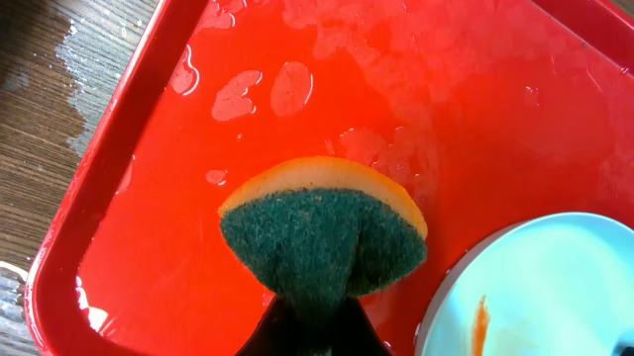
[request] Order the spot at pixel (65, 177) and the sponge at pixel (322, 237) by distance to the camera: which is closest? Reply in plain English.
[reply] From the camera's viewpoint, the closer of the spot at pixel (65, 177) and the sponge at pixel (322, 237) is the sponge at pixel (322, 237).
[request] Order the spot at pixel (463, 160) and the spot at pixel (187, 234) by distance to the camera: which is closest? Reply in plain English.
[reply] From the camera's viewpoint, the closer of the spot at pixel (463, 160) and the spot at pixel (187, 234) is the spot at pixel (187, 234).
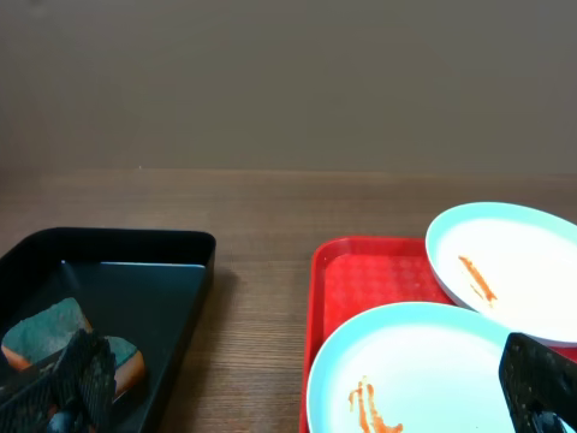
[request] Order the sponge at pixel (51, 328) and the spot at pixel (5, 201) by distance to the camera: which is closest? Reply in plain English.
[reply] From the camera's viewpoint, the closer of the sponge at pixel (51, 328) and the spot at pixel (5, 201) is the sponge at pixel (51, 328).
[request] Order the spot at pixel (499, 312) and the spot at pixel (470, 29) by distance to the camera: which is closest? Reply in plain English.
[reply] From the camera's viewpoint, the closer of the spot at pixel (499, 312) and the spot at pixel (470, 29) is the spot at pixel (499, 312).
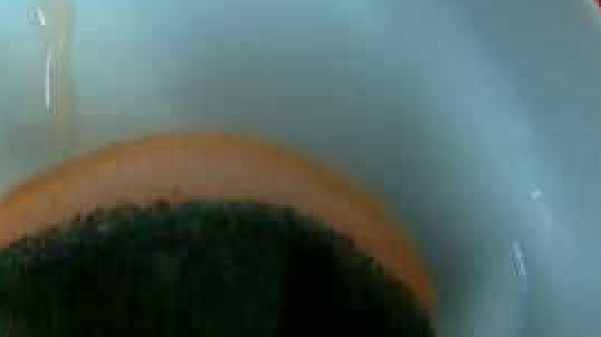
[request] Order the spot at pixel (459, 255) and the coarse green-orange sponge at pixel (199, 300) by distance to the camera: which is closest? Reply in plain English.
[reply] From the camera's viewpoint, the closer of the spot at pixel (459, 255) and the coarse green-orange sponge at pixel (199, 300) is the coarse green-orange sponge at pixel (199, 300).
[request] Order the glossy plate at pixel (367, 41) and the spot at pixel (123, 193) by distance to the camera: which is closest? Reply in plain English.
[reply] From the camera's viewpoint, the closer of the glossy plate at pixel (367, 41) and the spot at pixel (123, 193) is the spot at pixel (123, 193).
